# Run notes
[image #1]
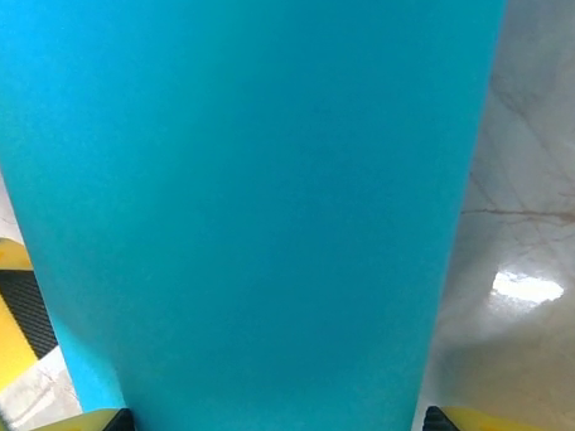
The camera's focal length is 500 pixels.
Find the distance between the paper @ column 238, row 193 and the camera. 0.059 m
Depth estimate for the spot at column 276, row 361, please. 0.071 m
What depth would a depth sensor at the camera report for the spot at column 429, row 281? 0.074 m
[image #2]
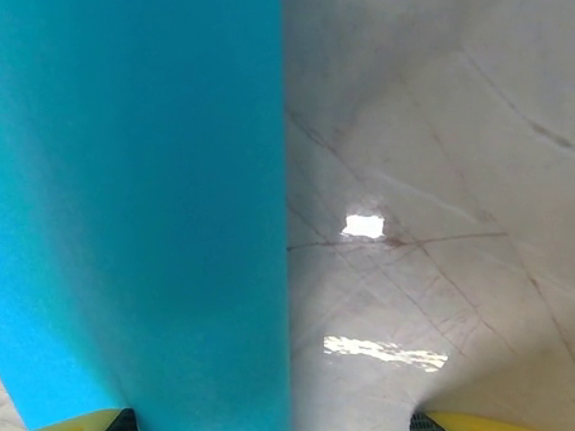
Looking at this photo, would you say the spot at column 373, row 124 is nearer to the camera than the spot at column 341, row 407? yes
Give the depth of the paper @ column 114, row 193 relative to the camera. 0.075 m
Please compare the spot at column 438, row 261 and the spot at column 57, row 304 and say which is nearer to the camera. the spot at column 438, row 261
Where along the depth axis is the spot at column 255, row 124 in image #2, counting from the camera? 0.064 m
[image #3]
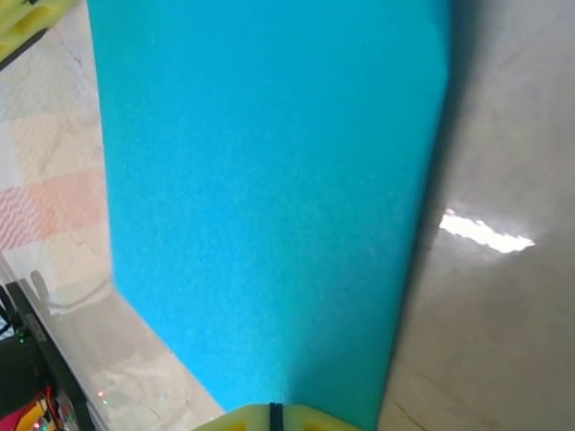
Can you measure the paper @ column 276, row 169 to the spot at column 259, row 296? 0.027 m
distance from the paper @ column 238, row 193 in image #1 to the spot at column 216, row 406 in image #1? 0.038 m
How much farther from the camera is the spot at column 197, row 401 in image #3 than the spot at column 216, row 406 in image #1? 0.065 m
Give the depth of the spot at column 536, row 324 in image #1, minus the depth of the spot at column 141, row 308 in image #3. -0.068 m
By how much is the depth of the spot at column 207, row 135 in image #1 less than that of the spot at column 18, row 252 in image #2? 0.038 m
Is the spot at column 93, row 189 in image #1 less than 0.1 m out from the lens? yes
